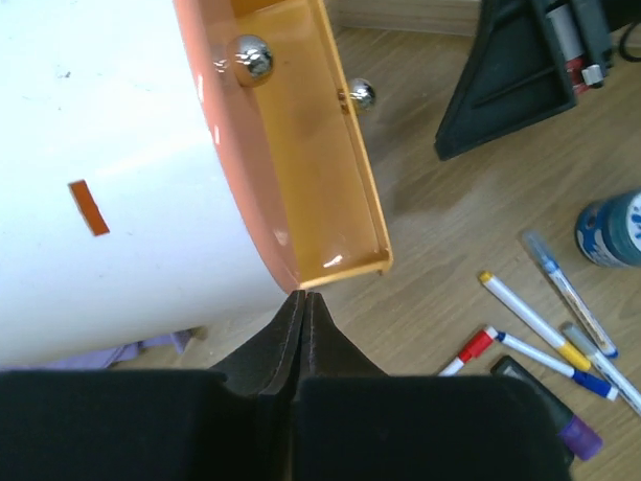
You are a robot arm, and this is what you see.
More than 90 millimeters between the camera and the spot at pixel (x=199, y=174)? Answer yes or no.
Yes.
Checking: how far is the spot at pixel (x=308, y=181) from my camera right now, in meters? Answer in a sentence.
In this image, the depth of the spot at pixel (x=308, y=181) is roughly 0.304 meters.
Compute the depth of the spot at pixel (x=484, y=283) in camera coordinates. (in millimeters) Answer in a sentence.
Seen from the camera, the spot at pixel (x=484, y=283) lies at a depth of 373 millimeters.
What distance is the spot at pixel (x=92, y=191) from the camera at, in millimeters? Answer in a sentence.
The estimated depth of the spot at pixel (x=92, y=191) from the camera is 152 millimeters.
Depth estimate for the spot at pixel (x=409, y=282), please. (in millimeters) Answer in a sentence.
In camera coordinates, the spot at pixel (x=409, y=282) has a depth of 384 millimeters.
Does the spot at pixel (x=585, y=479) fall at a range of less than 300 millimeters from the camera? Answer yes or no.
No.
